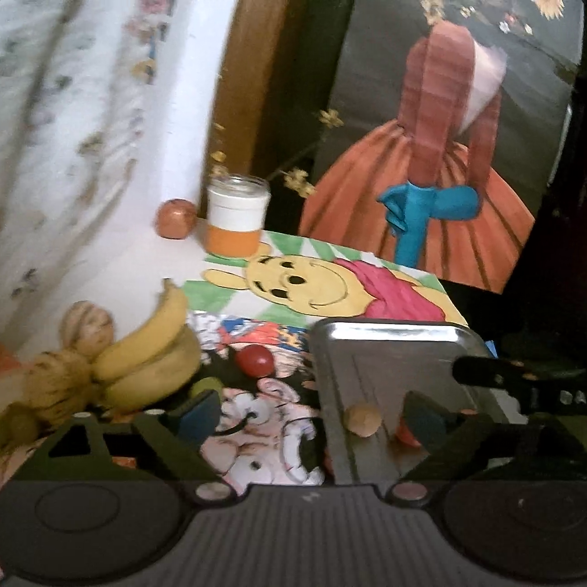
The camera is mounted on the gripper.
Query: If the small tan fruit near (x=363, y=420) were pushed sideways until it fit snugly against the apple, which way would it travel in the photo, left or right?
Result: left
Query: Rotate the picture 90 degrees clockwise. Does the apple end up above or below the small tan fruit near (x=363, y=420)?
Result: above
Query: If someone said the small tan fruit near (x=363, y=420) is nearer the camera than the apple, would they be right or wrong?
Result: right
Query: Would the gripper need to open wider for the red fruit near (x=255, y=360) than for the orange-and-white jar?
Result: no
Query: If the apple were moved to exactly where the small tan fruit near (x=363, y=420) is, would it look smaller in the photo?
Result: no
